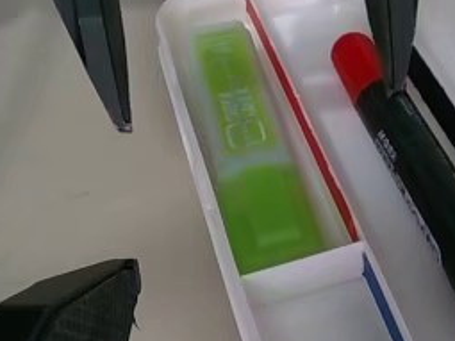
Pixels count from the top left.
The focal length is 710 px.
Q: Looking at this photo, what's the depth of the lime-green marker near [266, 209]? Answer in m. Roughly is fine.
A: Somewhere near 0.21 m.
